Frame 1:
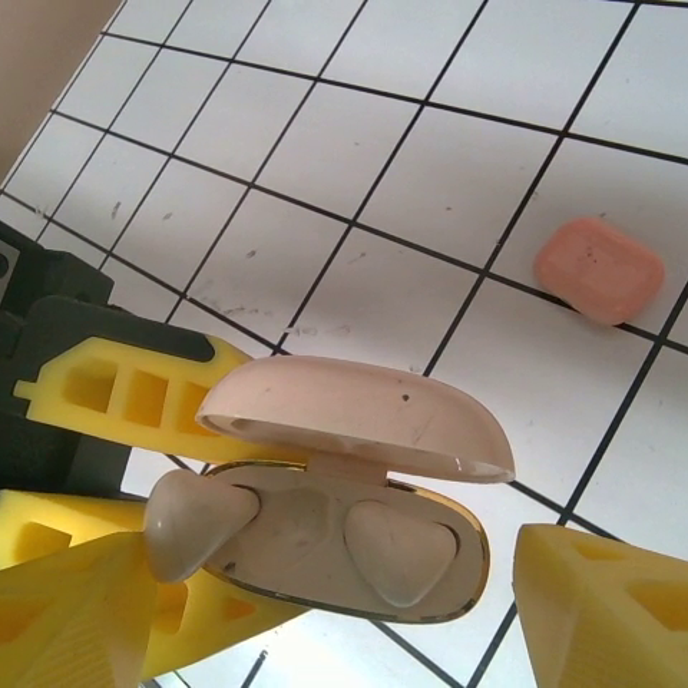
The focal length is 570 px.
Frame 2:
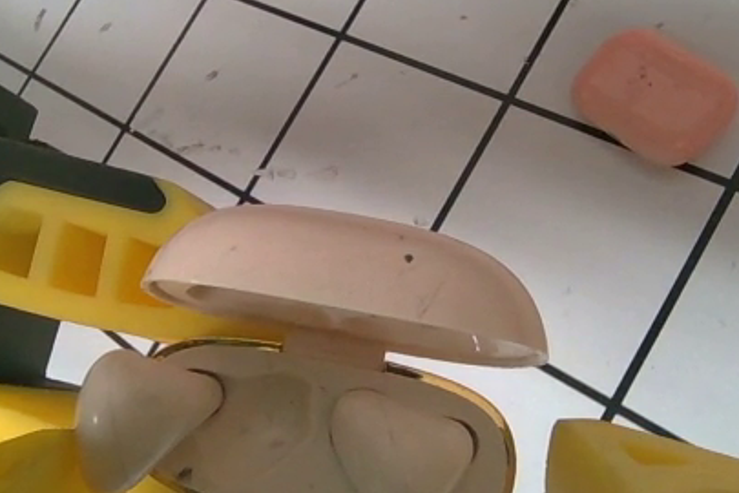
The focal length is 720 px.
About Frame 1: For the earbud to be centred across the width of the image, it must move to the right.
